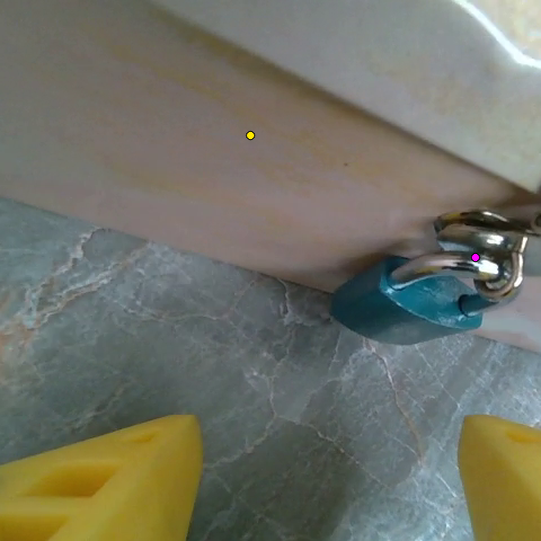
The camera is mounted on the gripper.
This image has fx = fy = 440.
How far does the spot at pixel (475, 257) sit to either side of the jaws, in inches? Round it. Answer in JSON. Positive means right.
{"right_in": 1}
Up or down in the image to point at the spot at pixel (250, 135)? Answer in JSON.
{"answer": "up"}
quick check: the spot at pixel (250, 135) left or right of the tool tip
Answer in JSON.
{"answer": "left"}
